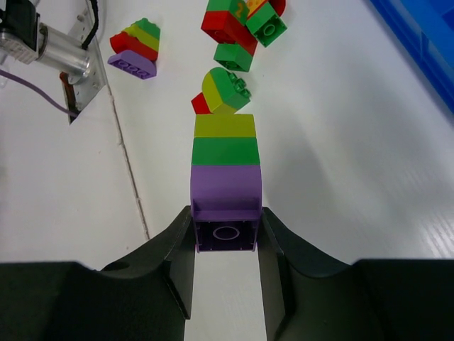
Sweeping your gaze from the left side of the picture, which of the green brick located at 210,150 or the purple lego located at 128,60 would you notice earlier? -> the purple lego
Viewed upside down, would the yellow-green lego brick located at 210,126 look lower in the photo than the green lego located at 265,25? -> no
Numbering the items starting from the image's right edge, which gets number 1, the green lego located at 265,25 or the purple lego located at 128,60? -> the green lego
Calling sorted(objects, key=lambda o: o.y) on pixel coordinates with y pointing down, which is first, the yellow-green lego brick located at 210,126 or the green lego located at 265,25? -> the green lego
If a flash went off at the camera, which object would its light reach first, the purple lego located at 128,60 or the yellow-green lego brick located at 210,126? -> the yellow-green lego brick
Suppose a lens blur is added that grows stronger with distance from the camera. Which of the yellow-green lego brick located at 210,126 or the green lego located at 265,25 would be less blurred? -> the yellow-green lego brick
